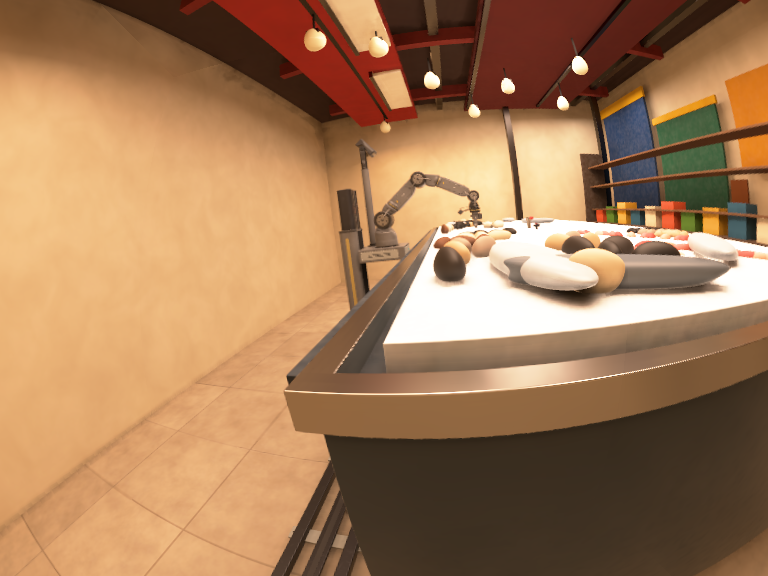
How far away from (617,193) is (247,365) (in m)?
5.838

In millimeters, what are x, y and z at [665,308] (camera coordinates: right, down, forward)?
(369, 27, 289)

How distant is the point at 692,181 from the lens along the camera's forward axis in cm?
217.3

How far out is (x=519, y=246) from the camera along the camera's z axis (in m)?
0.649

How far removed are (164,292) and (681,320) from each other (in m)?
2.646

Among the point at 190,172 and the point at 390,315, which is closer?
the point at 390,315

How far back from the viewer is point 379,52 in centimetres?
202.0

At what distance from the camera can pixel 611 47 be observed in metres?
1.953

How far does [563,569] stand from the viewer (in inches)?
11.90

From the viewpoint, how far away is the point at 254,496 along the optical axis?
1054 millimetres

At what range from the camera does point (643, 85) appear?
2.657m

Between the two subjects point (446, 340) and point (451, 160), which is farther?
point (451, 160)

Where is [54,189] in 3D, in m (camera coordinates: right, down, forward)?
(-1.914, -0.572, 1.005)

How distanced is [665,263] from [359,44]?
114.53 inches

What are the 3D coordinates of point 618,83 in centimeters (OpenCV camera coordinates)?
(374.5, -326.6, 319.5)

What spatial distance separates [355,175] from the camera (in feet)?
17.609

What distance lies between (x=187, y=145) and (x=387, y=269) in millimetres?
4041

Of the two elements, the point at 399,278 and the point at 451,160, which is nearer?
the point at 399,278

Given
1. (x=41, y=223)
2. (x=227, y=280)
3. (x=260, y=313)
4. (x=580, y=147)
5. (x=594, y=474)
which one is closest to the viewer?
(x=594, y=474)

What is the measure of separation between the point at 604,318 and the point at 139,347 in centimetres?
241.7

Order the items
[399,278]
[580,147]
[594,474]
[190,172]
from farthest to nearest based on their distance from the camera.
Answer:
[580,147] > [190,172] > [399,278] > [594,474]

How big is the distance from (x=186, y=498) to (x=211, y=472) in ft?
0.684

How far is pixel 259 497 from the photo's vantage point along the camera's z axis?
1.051 meters
